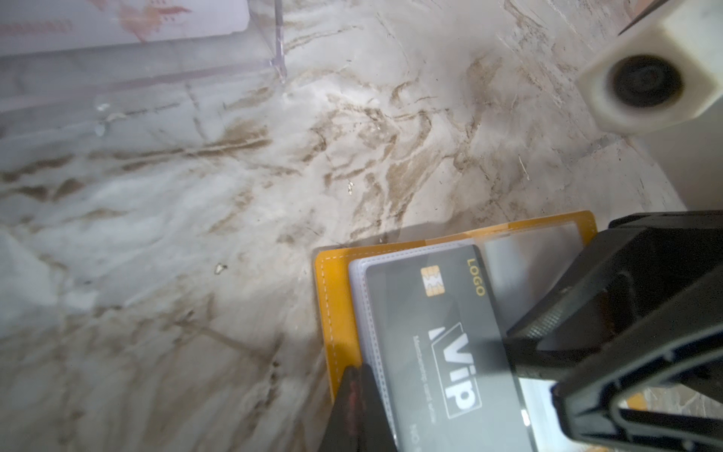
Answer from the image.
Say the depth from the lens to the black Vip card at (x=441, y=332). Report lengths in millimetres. Around 100 millimetres.
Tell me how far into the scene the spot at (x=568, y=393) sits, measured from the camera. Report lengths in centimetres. Its depth is about 8 centimetres.
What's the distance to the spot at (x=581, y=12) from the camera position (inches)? Approximately 13 inches.
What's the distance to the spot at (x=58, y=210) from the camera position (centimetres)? Somewhere near 8 centimetres.
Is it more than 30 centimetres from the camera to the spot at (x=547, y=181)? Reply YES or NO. NO
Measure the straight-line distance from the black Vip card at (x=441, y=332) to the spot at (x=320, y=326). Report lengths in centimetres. Estimated: 5 centimetres.
